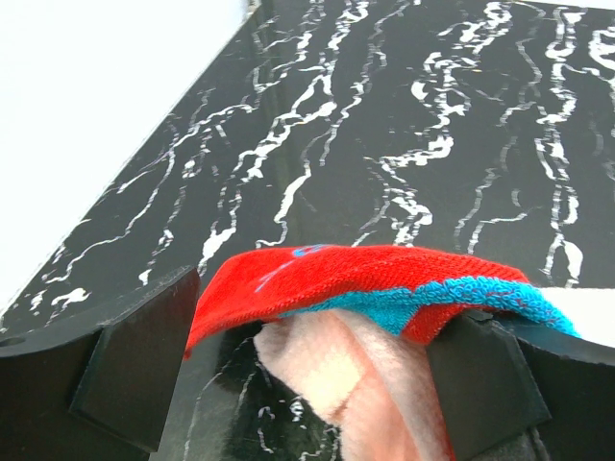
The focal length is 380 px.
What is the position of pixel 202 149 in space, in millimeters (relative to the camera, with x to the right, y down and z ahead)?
(-92, -73, 322)

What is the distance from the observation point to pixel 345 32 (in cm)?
41.0

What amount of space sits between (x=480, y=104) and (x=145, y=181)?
29.7 centimetres

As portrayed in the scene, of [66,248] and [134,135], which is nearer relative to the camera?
[66,248]

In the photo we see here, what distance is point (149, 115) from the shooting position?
35.3 cm

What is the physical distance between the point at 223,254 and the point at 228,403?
99 millimetres

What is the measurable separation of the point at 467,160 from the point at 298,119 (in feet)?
0.48

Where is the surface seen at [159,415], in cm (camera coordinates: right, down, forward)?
(-4.5, 5.5, 11.2)

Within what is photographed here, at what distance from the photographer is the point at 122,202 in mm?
296

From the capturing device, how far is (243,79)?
14.72 inches

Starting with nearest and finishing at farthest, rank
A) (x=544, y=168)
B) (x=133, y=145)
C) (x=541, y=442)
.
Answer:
1. (x=541, y=442)
2. (x=544, y=168)
3. (x=133, y=145)

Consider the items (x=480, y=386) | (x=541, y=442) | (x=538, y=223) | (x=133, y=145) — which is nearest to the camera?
(x=541, y=442)

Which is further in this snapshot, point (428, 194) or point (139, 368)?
point (428, 194)

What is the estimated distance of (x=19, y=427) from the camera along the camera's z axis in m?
0.06

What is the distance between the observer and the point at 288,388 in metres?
0.21

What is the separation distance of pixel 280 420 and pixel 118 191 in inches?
8.60

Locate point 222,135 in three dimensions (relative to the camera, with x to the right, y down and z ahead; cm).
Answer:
(-7.6, -8.7, 33.0)

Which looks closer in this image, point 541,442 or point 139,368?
point 541,442

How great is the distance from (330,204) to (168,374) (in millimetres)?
186

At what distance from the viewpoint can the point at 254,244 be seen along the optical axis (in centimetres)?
26.5

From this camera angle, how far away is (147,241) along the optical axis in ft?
0.90

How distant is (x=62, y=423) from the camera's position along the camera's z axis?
0.07m

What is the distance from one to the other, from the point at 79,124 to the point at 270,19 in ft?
0.83
